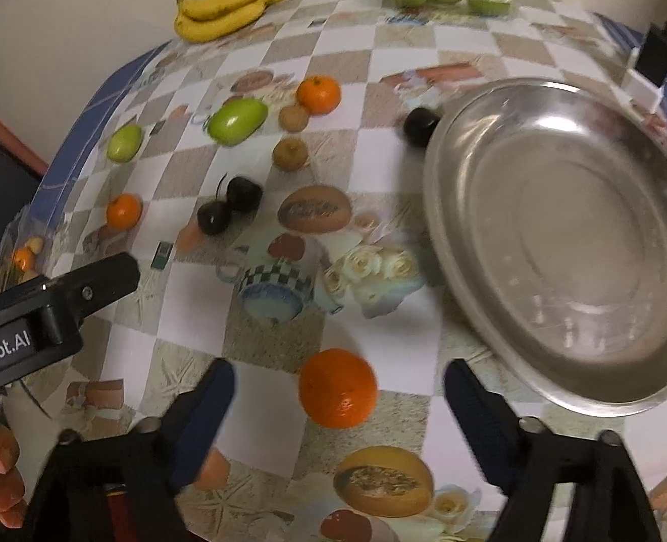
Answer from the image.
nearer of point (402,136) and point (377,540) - Point (377,540).
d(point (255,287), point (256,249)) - 2.8 centimetres.
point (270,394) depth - 17.2 centimetres.
